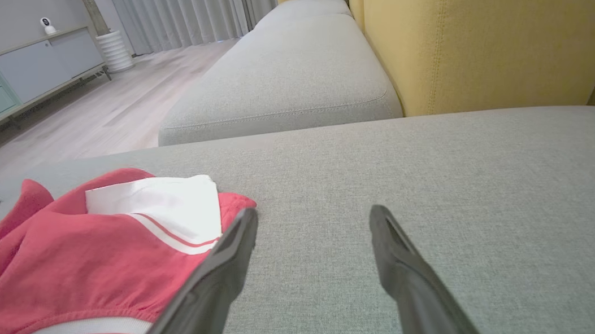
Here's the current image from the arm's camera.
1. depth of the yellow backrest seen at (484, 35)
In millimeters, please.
I'd say 424 mm.
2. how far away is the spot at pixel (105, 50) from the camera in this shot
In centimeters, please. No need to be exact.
That's 298 cm.
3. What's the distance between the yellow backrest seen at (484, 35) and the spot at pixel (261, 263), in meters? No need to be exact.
Around 0.47 m, point to point.
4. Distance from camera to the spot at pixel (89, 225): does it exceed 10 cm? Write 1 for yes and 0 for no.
1
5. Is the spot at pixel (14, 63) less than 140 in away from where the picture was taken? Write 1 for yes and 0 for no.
1
